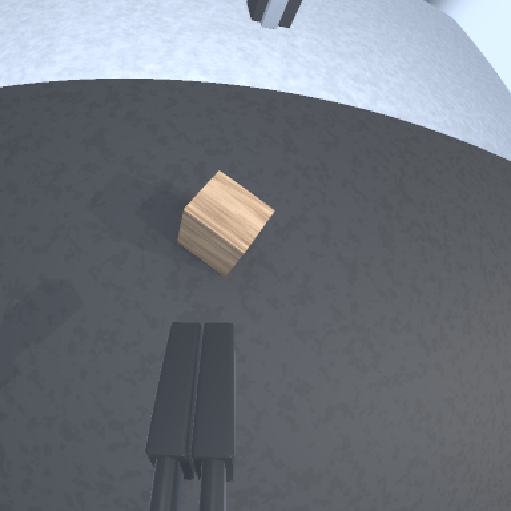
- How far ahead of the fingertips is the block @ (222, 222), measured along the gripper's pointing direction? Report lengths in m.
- Approx. 0.098 m.
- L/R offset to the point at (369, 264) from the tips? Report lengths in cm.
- Something like 12.8 cm to the right.
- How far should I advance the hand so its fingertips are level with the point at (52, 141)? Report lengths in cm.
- 17.7 cm from the fingertips.
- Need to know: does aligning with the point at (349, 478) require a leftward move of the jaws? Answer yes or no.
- No
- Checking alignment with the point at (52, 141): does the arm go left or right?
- Pretty sure it's left.
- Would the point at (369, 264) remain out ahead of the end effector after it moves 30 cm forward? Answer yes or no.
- No
